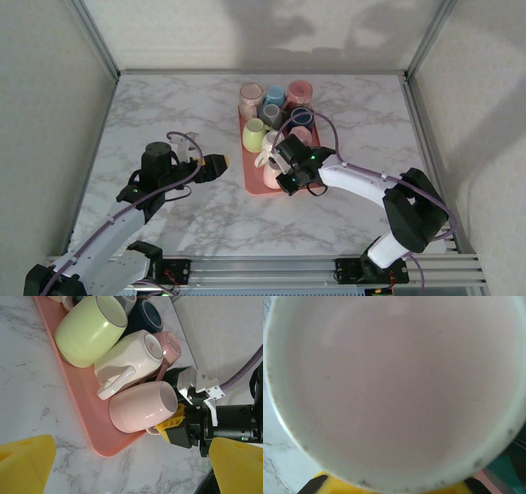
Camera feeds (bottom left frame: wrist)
[request] Which of these is closer to the viewer: the pale pink mug at <139, 408> or the yellow-green mug at <88, 331>?
[reply] The yellow-green mug is nearer.
[request] Quick one: depth of pixel <227, 354>? Report lengths in centimetres.
[reply] It's 68.1 cm away.
[request] Where along the depth axis is the white mug at <130, 363>, counting from the camera? Report lengths in centimetres.
[reply] The white mug at <130, 363> sits about 23.8 cm away.
[request] Compute the depth of pixel <235, 369> in camera coordinates. Report lengths in centimetres.
[reply] Its depth is about 67.0 cm.
